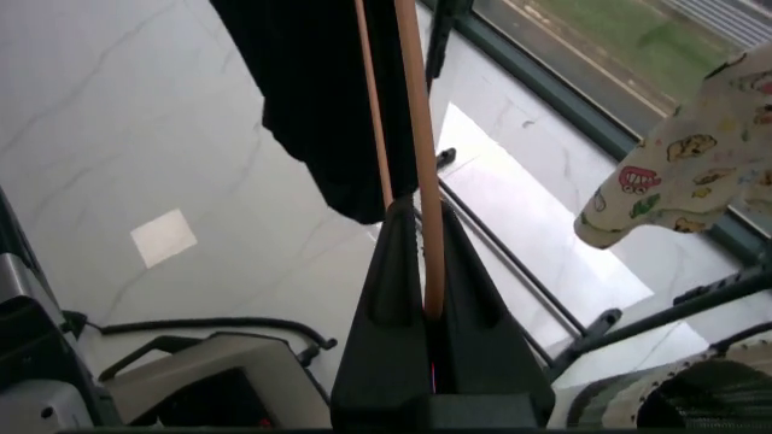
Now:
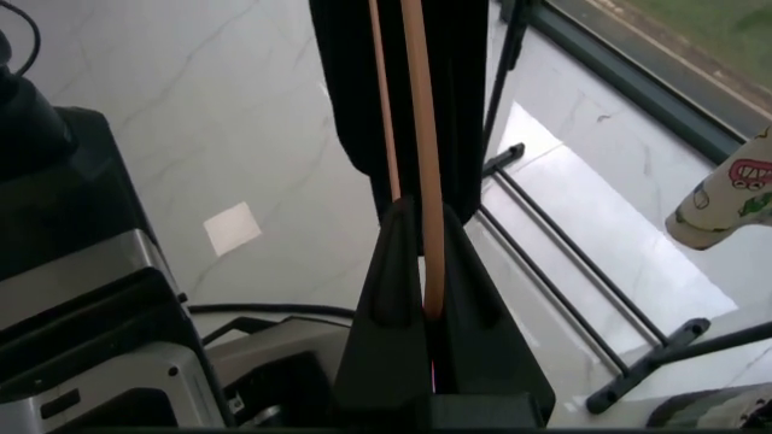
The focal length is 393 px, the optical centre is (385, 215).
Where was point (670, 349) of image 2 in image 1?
[588, 339]
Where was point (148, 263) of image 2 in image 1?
[21, 291]
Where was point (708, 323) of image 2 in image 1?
[620, 313]
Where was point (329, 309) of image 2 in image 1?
[264, 320]
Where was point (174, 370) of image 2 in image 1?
[48, 411]
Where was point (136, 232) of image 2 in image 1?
[7, 256]
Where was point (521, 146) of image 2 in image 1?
[452, 151]
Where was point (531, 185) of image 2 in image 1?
[463, 188]
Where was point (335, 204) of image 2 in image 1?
[268, 211]
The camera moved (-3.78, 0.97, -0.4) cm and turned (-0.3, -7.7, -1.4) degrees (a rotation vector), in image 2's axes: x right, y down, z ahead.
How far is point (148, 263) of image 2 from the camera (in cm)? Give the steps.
Match in image 1: (21, 291)
Lens distortion: too large to triangulate
Depth ≈ 35.7 cm
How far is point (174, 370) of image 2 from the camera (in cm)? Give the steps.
Match in image 1: (48, 411)
Lens distortion: too large to triangulate
Depth ≈ 33.2 cm
